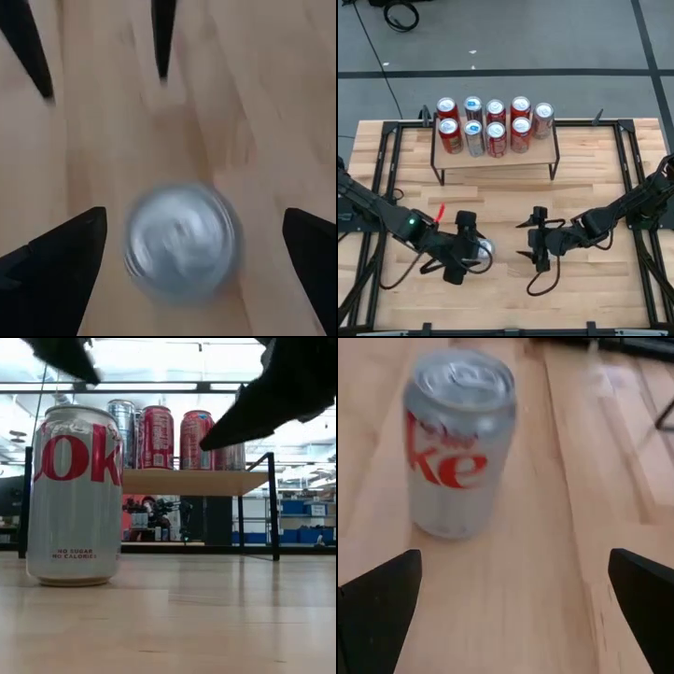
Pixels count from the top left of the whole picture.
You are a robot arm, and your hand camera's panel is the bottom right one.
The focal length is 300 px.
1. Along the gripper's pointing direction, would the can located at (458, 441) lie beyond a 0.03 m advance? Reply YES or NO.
YES
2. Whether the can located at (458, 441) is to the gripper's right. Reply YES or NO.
NO
